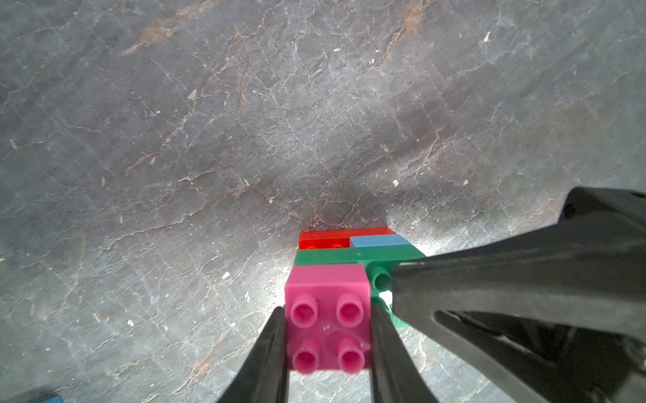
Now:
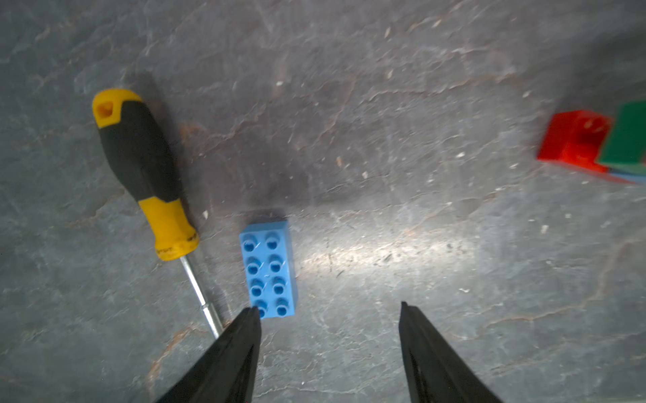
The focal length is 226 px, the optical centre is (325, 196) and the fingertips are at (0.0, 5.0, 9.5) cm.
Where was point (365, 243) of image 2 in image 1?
[157, 391]
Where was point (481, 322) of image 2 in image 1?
out of view
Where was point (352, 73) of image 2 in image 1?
[79, 229]
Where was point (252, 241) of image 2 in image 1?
out of view
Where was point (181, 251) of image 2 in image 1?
out of view
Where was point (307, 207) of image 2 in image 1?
[77, 374]
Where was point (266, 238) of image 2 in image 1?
out of view
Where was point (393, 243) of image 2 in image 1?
[187, 382]
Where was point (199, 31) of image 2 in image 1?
out of view
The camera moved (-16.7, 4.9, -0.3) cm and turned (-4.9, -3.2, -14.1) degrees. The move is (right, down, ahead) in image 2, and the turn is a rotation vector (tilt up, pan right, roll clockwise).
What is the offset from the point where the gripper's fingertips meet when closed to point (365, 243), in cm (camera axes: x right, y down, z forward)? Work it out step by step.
Match in image 1: (157, 391)
Lens distortion: small
Without the rotation = (157, 391) rotated by (4.9, 3.2, 14.1) degrees = (149, 313)
Shift in x = 149 − 365 = -216 px
Pixels from centre = 149 − 325 = -176 px
Depth = (focal length × move right − pixels from centre × move ahead) / shift = (226 × (-16.7) − (-176) × (-0.3)) / (-216) = (-3774.2 − 52.8) / (-216) = -3827 / (-216) = 17.7 cm
Right of the camera ≈ 3.1 cm
Down from the camera ≈ 3.5 cm
From the fingertips = (right, down, depth) − fingertips = (3.1, 3.5, 17.7) − (0.0, 5.0, 9.5) = (3.1, -1.5, 8.2) cm
Between the fingers? no
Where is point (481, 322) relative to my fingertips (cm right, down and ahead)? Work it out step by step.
Match in image 1: out of view, so can't triangulate
Depth by eye ≈ 18.9 cm
Right of the camera ≈ 13.1 cm
Down from the camera ≈ 9.9 cm
From the fingertips = (right, down, depth) − fingertips = (13.1, 9.9, 18.9) − (0.0, 5.0, 9.5) = (13.1, 4.9, 9.4) cm
Between the fingers? no
